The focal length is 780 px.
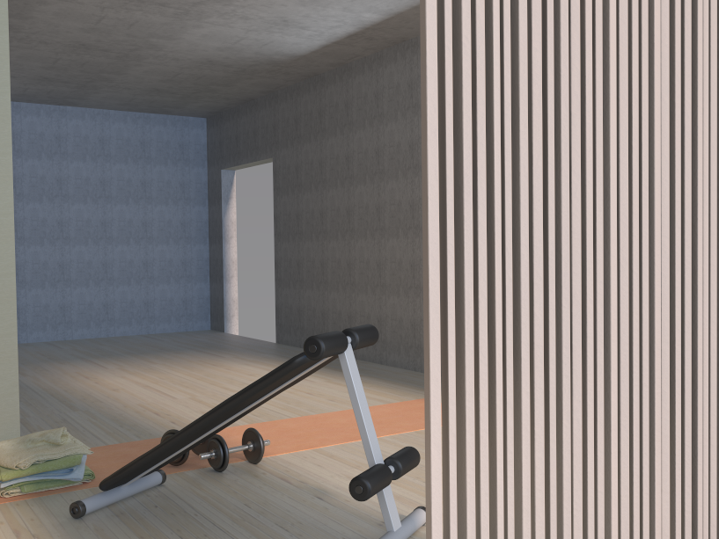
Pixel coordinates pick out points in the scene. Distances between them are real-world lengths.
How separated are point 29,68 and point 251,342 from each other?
3584 millimetres

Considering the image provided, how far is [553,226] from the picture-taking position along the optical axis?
124 centimetres

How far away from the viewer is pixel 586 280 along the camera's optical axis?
129cm

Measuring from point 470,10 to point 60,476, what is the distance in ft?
9.71

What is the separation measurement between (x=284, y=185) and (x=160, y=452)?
225 inches

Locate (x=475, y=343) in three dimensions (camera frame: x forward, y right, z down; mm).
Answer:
(1192, 178, 113)

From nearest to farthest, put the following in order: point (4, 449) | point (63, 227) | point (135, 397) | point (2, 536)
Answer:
point (2, 536) → point (4, 449) → point (135, 397) → point (63, 227)

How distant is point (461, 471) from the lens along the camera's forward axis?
118 cm

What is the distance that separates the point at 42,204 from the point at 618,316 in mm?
8849

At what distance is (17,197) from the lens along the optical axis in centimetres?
898

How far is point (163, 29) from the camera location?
6.11m

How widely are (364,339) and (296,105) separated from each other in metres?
5.72

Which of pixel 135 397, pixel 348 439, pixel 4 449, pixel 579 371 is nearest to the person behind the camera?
pixel 579 371

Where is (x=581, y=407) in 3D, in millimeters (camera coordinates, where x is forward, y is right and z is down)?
(1283, 366, 228)

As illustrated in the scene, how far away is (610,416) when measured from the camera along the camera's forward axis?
133 centimetres

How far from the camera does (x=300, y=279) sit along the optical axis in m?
8.17

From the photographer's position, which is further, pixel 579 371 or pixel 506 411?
pixel 579 371

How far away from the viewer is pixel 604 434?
1.35 meters

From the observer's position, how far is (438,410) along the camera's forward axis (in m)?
1.12

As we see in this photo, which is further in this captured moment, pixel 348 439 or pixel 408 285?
pixel 408 285

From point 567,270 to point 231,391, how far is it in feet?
15.5

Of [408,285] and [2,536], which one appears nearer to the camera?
[2,536]

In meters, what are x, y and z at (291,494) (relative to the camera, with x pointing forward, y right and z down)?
(3.29, -0.29, 0.95)
